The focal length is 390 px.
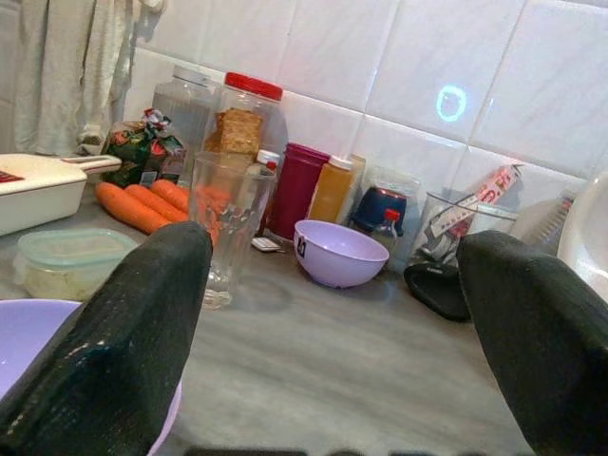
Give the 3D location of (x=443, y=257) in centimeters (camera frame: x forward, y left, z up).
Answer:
(59.7, -21.8, -5.5)

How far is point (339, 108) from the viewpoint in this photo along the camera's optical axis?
28.23 inches

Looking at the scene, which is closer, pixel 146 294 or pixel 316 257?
pixel 146 294

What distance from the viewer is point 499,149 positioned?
63.5 centimetres

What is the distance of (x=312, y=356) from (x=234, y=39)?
2.156ft

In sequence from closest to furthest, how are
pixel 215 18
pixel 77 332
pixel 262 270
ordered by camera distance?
pixel 77 332, pixel 262 270, pixel 215 18

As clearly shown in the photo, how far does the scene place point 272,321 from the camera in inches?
15.86

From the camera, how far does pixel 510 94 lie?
24.44 inches

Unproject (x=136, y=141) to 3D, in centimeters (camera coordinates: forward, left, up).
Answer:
(63.2, 27.4, 13.4)

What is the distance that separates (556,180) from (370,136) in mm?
309

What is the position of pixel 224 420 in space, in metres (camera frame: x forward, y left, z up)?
(0.260, 0.053, -0.134)

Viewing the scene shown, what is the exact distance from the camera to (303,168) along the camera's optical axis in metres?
0.64

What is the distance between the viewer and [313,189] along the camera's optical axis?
63.7 cm

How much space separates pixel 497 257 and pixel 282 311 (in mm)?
364

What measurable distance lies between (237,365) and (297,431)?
0.08 metres

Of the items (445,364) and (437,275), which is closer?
(445,364)

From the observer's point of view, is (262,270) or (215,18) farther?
(215,18)

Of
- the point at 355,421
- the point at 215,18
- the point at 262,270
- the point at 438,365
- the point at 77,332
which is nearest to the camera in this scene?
the point at 77,332

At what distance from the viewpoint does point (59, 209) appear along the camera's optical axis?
46.0 cm

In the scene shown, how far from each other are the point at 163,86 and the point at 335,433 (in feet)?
2.24

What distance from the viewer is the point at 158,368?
67mm

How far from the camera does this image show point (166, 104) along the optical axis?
729 mm

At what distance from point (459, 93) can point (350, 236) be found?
30.7 cm
